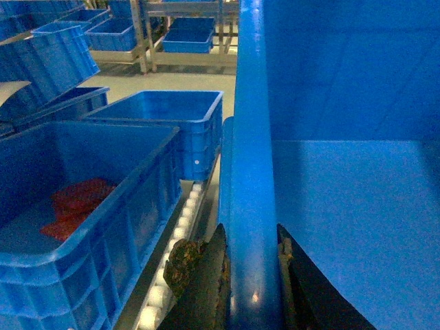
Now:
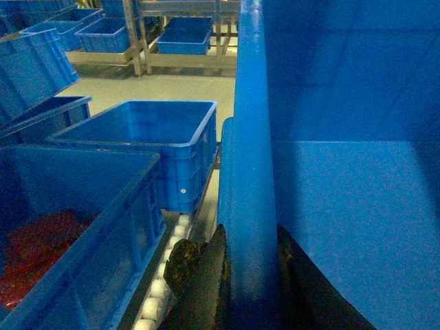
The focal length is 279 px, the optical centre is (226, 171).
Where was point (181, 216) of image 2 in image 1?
[194, 185]
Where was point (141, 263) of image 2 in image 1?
[165, 213]
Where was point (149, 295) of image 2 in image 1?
[173, 237]
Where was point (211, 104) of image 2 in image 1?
[217, 93]
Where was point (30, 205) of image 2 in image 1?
[66, 174]
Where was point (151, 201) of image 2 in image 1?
[173, 165]
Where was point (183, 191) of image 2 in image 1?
[197, 162]
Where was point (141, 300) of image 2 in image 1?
[164, 244]
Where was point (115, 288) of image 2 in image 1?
[148, 225]
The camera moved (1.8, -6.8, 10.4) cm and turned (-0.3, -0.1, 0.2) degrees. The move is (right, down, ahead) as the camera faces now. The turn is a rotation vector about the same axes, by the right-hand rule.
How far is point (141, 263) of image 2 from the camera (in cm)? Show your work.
Same point in image 1: (165, 213)
Lens distortion: small
Without the rotation = (165, 213) rotated by (0.3, 0.1, -0.2) degrees = (166, 212)
Disparity in y = 212 − 263 = -51 px
Pixels from centre = 212 − 171 = 41 px
Depth = (focal length × move down − pixels from centre × move ahead) ÷ disparity = (279 × (-6.8) − 41 × 10.4) ÷ (-51) = (-1897.2 − 426.4) ÷ (-51) = -2323.6 ÷ (-51) = 45.6 cm
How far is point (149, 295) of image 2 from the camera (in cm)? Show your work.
Same point in image 1: (173, 237)
Lens distortion: small
Without the rotation = (173, 237) rotated by (0.3, 0.1, -0.2) degrees = (174, 236)
Disparity in y = 236 − 295 = -59 px
Pixels from centre = 236 − 171 = 65 px
Depth = (focal length × move down − pixels from centre × move ahead) ÷ disparity = (279 × (-6.8) − 65 × 10.4) ÷ (-59) = (-1897.2 − 676) ÷ (-59) = -2573.2 ÷ (-59) = 43.6 cm
